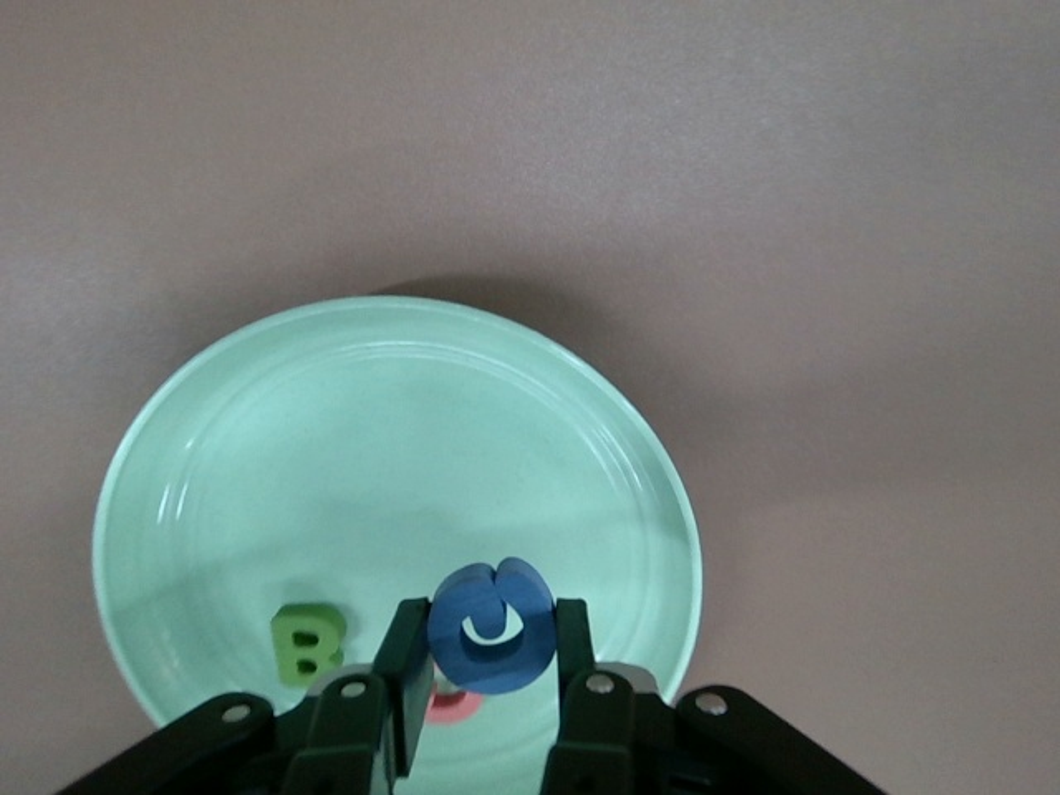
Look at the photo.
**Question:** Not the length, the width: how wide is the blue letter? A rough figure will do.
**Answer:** Around 3 cm across.

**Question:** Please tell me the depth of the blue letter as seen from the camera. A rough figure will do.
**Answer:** 15 cm, roughly.

